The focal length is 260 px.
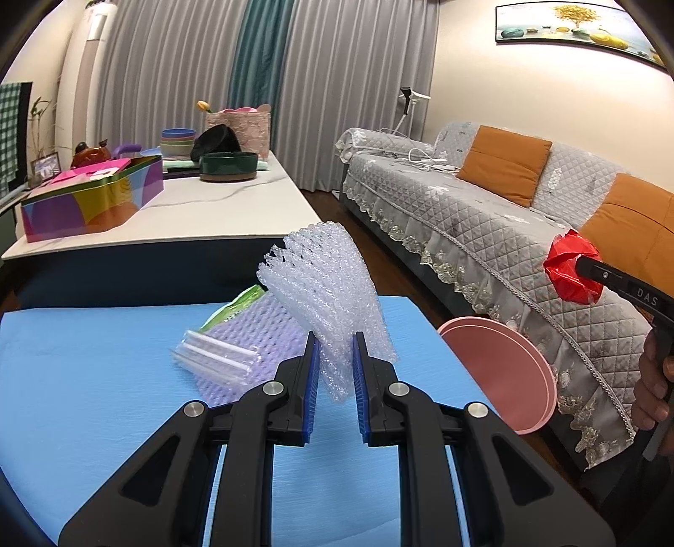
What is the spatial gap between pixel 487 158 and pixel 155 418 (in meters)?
1.590

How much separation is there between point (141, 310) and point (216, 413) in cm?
30.6

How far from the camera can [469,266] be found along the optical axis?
0.707m

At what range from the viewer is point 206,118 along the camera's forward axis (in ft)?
2.107

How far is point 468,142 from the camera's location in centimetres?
139.7

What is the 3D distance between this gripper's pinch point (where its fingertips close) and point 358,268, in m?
0.041

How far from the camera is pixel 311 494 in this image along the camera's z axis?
0.480 ft

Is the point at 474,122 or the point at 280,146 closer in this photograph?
the point at 474,122

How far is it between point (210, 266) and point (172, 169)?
1.528ft

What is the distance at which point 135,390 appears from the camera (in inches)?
7.17

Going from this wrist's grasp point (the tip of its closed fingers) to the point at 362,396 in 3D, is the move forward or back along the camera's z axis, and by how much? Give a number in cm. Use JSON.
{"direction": "back", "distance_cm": 5.4}

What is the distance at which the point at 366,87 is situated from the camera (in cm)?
178.5

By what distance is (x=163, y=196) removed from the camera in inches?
15.46

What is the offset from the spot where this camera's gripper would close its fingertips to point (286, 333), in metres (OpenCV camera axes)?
(-0.047, 0.021, 0.105)

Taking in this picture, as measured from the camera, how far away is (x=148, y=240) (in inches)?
9.65

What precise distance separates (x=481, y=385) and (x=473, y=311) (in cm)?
30.0

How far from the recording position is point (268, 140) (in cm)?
75.7

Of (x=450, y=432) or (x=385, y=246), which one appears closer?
(x=450, y=432)

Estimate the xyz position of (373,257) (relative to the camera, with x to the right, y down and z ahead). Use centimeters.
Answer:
(17.3, -8.2, 122.7)

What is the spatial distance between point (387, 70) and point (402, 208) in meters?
1.666

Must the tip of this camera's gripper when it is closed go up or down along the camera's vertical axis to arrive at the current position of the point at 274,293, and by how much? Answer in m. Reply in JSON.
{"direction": "up", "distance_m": 0.025}

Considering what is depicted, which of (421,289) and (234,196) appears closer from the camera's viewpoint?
(234,196)

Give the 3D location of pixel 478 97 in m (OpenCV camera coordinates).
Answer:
(1.025, -1.290, 1.351)

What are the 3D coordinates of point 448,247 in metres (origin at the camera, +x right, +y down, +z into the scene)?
(0.363, -0.088, 0.790)

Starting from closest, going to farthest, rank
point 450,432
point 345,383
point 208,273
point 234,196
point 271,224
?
point 450,432 < point 345,383 < point 208,273 < point 271,224 < point 234,196

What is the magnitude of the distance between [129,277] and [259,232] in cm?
18.7

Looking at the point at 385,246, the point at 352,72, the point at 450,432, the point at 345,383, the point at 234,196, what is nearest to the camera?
the point at 450,432
